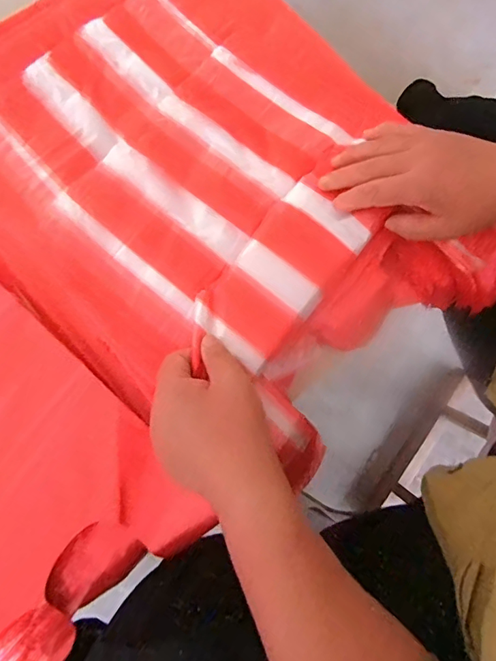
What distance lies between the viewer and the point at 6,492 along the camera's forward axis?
438mm

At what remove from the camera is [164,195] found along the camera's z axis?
421 mm

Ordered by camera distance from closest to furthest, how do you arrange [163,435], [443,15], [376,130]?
[163,435], [376,130], [443,15]

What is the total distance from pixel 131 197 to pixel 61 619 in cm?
35.1

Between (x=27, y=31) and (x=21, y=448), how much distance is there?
409mm

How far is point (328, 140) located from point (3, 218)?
0.32 metres

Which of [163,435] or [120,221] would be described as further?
[120,221]

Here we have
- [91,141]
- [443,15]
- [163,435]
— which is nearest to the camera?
[163,435]

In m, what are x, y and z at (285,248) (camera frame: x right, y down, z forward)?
(0.035, -0.078, 0.396)

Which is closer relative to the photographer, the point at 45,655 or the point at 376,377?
the point at 45,655

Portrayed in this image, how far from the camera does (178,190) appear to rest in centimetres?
42.1

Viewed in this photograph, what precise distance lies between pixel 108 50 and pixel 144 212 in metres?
0.18

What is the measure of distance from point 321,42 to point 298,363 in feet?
1.12

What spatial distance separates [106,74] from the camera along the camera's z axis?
0.45 m

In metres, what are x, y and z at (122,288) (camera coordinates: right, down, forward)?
(-0.107, -0.043, 0.414)

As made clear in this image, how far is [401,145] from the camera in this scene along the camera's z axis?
363 millimetres

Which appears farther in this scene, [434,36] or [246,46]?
[434,36]

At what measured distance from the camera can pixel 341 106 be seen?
434 millimetres

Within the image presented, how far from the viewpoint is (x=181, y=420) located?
0.34m

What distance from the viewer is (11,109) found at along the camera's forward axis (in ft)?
1.49

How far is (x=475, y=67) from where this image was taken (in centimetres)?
84.7

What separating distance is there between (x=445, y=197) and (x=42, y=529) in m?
0.43

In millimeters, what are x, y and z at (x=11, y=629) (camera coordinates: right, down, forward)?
(-173, 217, 401)
